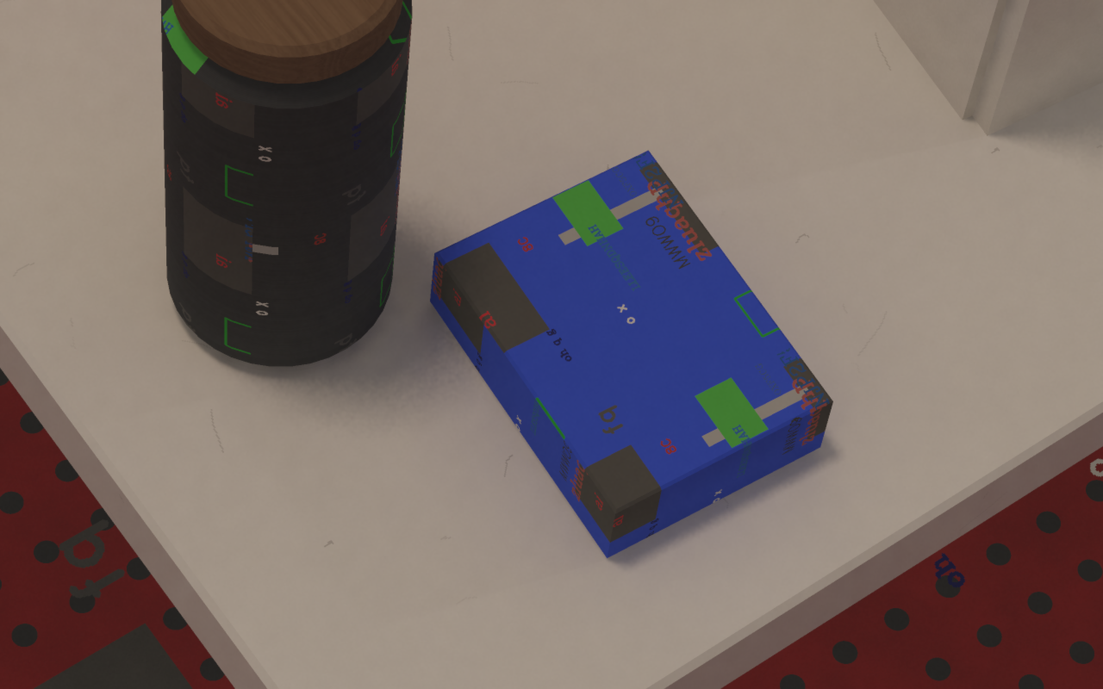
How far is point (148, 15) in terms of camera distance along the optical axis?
108.3 centimetres

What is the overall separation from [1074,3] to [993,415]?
0.116 meters

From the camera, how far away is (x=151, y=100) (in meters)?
1.068

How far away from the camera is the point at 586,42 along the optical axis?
1.089m

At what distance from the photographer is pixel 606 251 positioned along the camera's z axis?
1.022 m

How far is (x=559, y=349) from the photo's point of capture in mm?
1005

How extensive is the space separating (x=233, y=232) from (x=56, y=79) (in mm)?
128

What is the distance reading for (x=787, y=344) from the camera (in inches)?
39.80

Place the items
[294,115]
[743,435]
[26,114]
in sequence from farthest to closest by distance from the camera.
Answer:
[26,114] → [743,435] → [294,115]

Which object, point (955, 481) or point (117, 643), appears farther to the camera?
point (117, 643)

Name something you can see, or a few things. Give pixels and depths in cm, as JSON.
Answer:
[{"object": "box", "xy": [629, 352], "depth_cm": 100.6}]

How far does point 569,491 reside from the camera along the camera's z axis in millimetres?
1006

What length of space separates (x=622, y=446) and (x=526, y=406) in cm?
3.1

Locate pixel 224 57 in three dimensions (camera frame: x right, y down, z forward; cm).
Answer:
(-7.8, -6.9, 90.6)

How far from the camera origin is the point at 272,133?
0.923 meters

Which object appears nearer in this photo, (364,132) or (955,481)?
(364,132)

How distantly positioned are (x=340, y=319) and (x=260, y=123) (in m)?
0.101

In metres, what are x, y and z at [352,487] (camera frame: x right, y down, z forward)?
(-0.053, 0.038, 1.009)
